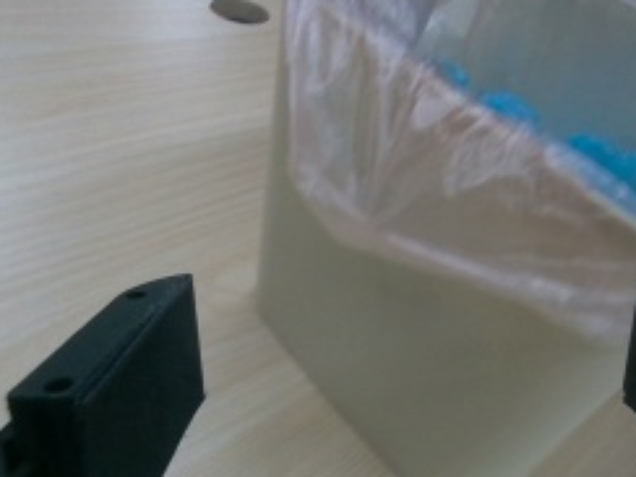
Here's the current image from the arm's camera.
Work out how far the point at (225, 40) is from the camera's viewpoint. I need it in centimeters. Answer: Somewhere near 44.3 centimeters.
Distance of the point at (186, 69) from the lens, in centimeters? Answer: Around 39.8 centimeters.
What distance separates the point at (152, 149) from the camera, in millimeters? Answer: Around 327 millimeters.
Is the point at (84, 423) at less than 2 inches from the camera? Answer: nope
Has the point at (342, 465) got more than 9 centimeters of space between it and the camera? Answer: yep
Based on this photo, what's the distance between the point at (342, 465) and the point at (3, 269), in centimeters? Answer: About 16.3 centimeters apart.
